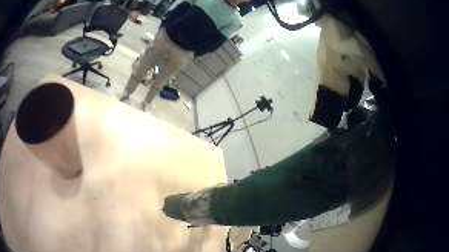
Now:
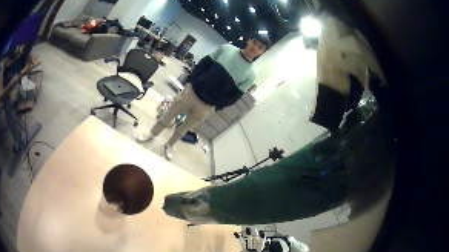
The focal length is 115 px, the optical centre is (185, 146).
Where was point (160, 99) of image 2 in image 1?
[135, 55]
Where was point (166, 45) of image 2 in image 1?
[143, 4]
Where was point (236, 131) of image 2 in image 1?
[220, 85]
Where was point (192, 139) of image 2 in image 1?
[173, 95]
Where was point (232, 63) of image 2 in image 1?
[214, 7]
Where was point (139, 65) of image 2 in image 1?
[106, 19]
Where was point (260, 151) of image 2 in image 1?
[246, 102]
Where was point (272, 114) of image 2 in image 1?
[260, 67]
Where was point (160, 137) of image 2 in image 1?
[136, 95]
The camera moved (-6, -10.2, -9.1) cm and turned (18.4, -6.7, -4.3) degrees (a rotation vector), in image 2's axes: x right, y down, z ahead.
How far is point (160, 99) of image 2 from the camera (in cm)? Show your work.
Same point in image 1: (135, 55)
Lens distortion: too large to triangulate
Depth ≈ 237.8 cm
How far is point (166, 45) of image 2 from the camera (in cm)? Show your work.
Same point in image 1: (143, 4)
Lens distortion: too large to triangulate
Depth ≈ 417.9 cm
